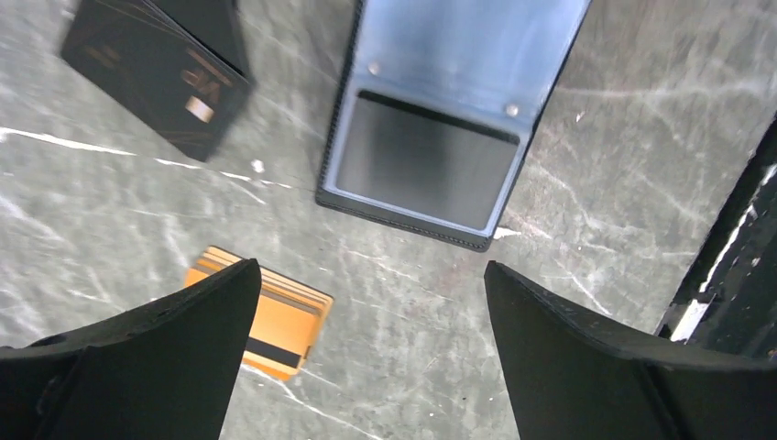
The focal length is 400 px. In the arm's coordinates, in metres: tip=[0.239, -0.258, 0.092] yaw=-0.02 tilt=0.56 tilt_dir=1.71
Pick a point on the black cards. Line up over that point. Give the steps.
Black cards: at (157, 64)
Where the gripper would land: (390, 209)
Gap right in the image ≈ -0.122 m
Gap up in the image ≈ 0.076 m
Image right, in the arm's axes = (cos(yaw), sin(yaw)) = (cos(-0.02), sin(-0.02)) = (1.000, -0.020)
Image up, in the arm's axes = (-sin(yaw), cos(yaw)) = (0.020, 1.000)
Move = gap right × image right + gap up × image up = -0.122 × (1.000, -0.020) + 0.076 × (0.020, 1.000) = (-0.120, 0.078) m
New position = tip + move = (0.239, -0.258) + (-0.120, 0.078) = (0.119, -0.180) m
Length of the move = √((-0.120)² + 0.078²) = 0.143 m
Lined up before moving (within 0.02 m)? 0.143 ≥ 0.02, so no
